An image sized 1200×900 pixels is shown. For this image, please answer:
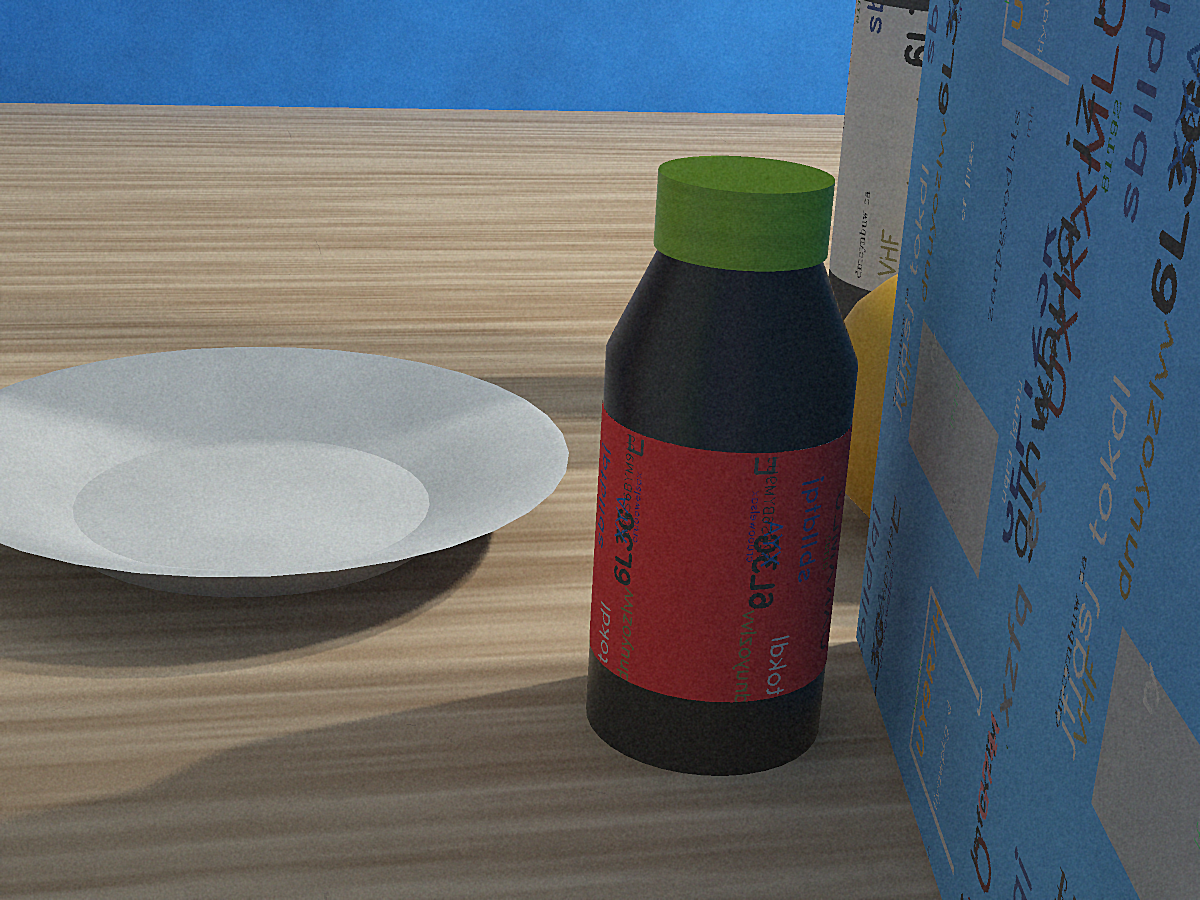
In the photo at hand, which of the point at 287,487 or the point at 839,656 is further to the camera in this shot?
the point at 287,487

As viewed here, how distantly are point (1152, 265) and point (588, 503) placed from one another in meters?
0.245

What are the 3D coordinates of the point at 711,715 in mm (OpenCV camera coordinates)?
(20, 47, 308)

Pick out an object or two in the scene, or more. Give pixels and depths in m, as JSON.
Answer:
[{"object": "plate", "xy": [264, 466], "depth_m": 0.429}]

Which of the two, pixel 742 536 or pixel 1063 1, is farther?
pixel 742 536

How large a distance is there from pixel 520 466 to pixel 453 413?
4.2cm

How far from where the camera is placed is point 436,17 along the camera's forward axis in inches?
35.80

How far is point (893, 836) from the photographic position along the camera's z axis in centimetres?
29.7

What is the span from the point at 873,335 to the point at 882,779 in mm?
114

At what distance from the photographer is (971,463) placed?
273mm

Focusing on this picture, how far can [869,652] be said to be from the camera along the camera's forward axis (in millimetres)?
350

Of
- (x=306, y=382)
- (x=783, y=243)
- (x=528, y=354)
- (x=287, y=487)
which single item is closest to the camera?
(x=783, y=243)

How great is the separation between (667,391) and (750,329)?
0.017 meters

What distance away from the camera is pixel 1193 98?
184 mm

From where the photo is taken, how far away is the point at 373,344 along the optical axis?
0.539 meters

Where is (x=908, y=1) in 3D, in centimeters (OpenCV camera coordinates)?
(7.9, -11.4, 44.6)

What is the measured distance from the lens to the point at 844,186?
1.572 ft

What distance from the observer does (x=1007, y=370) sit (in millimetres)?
254
